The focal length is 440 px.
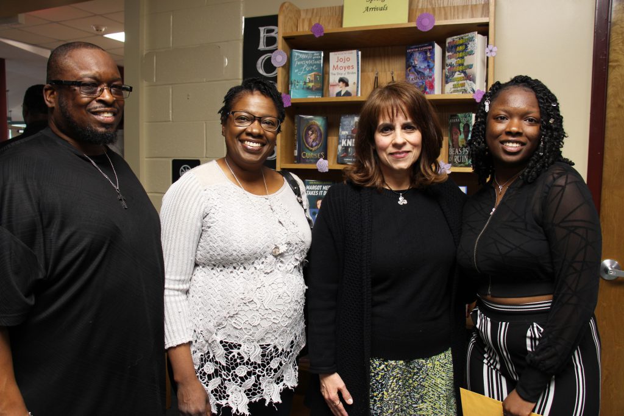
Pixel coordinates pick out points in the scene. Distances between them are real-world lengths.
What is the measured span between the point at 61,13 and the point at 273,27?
10.6 feet

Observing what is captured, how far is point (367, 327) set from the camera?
1.29 meters

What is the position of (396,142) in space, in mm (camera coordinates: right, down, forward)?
(258, -200, 1335)

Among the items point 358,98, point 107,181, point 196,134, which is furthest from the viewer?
point 196,134

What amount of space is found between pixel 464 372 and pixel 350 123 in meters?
1.42

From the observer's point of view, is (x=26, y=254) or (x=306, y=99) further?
(x=306, y=99)

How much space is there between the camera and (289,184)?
62.6 inches

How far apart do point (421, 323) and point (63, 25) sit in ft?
18.1

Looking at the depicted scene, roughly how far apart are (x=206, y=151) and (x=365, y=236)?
180 cm

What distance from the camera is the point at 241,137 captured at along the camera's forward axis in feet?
4.57

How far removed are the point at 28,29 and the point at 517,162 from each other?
237 inches

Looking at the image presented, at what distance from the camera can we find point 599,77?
2012mm

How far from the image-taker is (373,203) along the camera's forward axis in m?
1.38

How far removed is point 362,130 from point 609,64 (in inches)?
54.0

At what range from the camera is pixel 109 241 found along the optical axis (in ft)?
3.52

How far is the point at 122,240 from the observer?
3.64ft

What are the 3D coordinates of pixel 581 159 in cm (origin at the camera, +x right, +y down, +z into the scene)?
(132, -24, 214)

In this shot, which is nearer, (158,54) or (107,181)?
(107,181)

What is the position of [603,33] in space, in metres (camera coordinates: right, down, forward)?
(1.34, -0.80, 2.00)

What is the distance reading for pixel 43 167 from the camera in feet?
3.28

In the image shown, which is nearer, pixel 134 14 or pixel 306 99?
pixel 306 99

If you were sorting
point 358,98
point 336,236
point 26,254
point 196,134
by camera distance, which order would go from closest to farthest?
point 26,254 → point 336,236 → point 358,98 → point 196,134

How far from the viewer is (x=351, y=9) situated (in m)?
2.28
